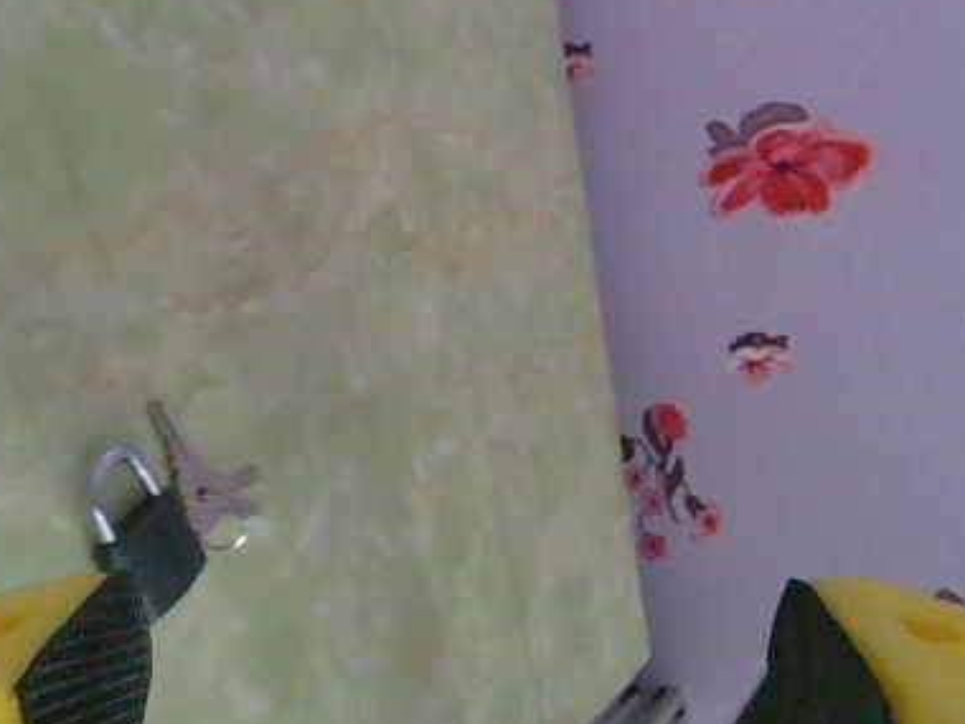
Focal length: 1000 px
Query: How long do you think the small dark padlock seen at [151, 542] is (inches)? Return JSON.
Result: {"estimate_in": 2}
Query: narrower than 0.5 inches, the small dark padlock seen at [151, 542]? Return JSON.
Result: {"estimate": false}
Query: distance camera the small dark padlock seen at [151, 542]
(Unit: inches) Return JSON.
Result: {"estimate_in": 12}
